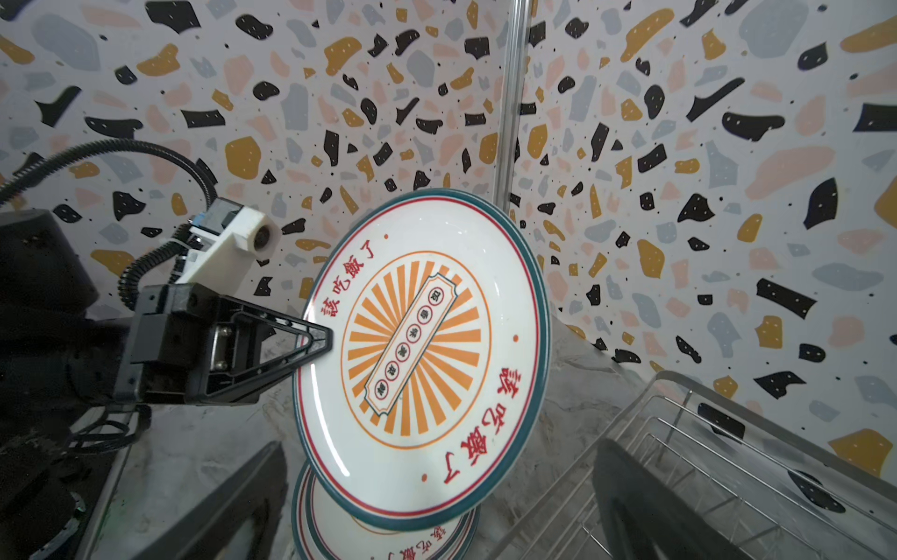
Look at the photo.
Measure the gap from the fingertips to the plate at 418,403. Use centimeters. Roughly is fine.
approximately 8 cm
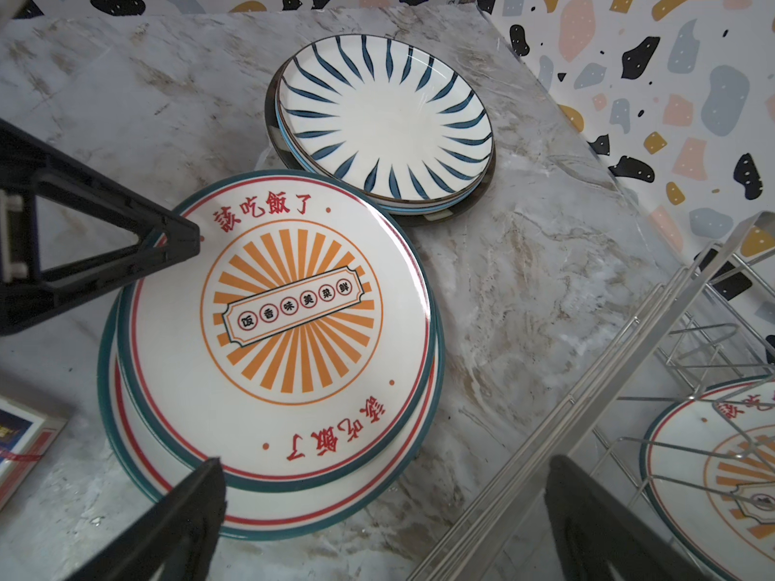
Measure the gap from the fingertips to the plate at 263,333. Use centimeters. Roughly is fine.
approximately 13 cm
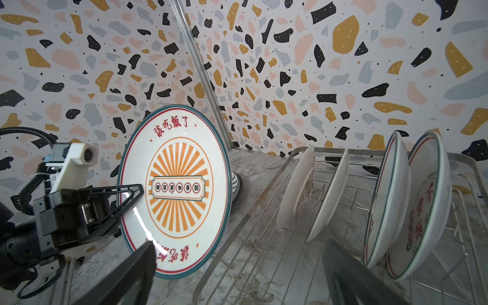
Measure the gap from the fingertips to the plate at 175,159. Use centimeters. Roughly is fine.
approximately 17 cm
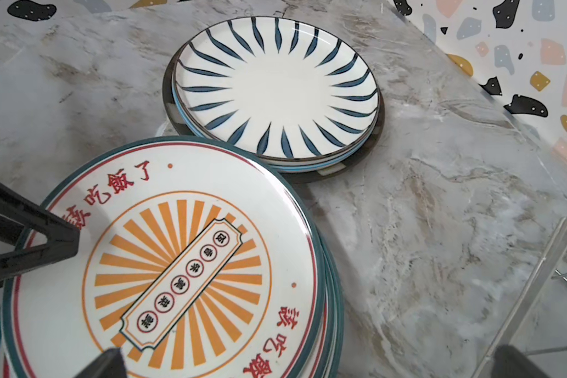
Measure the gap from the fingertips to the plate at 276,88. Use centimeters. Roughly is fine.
approximately 30 cm
